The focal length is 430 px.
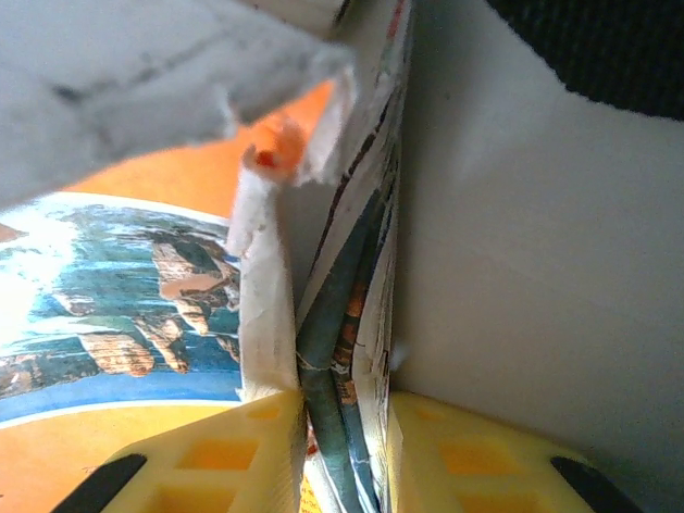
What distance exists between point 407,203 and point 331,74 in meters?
0.021

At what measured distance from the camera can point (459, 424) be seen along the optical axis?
0.242 ft

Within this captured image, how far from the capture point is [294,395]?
85 mm

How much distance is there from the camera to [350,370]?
80 mm

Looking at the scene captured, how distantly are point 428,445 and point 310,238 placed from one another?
38 mm

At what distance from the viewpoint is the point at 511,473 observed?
61 millimetres

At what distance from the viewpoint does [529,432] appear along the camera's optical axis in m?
0.072

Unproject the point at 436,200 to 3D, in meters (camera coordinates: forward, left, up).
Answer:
(0.060, -0.013, 0.008)

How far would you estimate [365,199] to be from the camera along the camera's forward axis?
0.209 feet

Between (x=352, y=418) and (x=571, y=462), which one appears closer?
(x=571, y=462)

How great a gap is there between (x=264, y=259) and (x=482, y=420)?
4.7cm

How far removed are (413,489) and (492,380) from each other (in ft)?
0.074

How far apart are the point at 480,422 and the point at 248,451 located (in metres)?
0.040

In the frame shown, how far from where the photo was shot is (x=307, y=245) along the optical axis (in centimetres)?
7.1

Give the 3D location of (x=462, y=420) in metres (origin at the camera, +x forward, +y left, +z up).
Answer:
(0.075, -0.021, -0.029)

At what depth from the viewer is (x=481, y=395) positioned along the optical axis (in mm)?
75

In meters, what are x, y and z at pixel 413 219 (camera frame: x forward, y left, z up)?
(0.064, -0.011, 0.006)

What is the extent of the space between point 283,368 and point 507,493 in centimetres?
4.3

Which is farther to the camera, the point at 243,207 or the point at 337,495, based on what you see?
the point at 337,495

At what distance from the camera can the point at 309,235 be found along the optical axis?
0.070 meters
